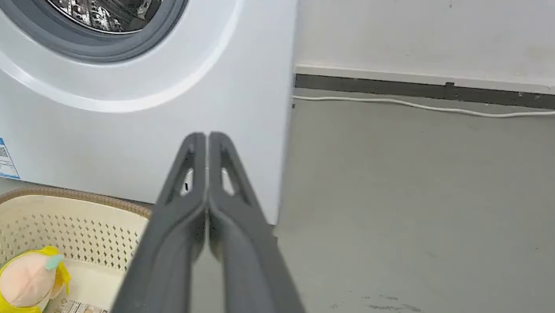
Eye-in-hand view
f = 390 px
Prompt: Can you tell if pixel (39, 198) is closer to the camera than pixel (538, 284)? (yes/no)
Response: Yes

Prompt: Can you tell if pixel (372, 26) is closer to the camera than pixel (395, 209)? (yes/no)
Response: No

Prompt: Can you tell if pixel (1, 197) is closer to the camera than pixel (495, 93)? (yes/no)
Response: Yes

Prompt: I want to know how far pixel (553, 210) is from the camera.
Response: 83.8 cm

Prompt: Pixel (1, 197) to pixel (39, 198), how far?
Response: 5.6 cm

